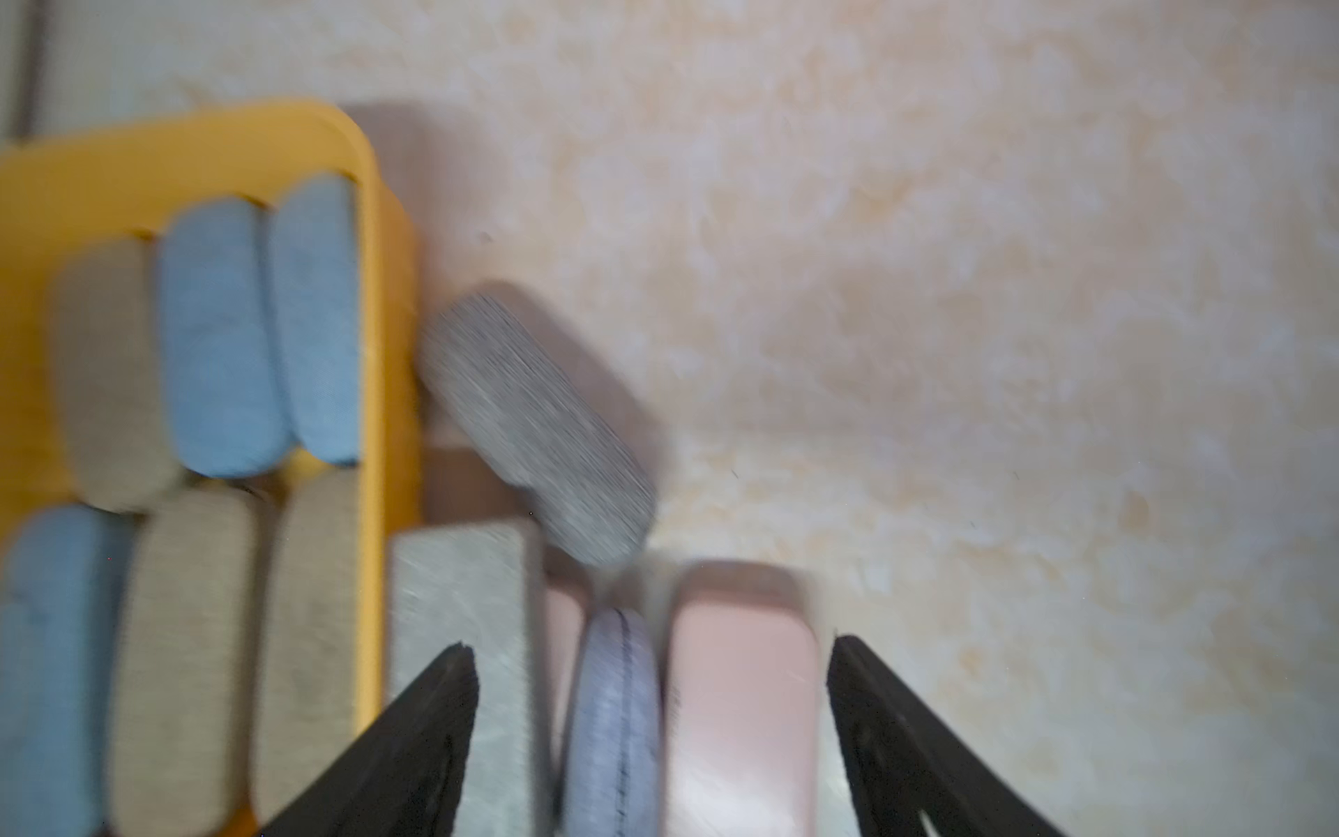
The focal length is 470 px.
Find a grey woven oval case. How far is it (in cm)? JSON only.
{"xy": [611, 786], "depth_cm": 19.0}
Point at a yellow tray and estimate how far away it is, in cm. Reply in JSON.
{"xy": [100, 184], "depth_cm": 26.7}
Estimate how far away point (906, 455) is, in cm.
26.5
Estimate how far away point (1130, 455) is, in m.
0.258
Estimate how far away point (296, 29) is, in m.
0.361
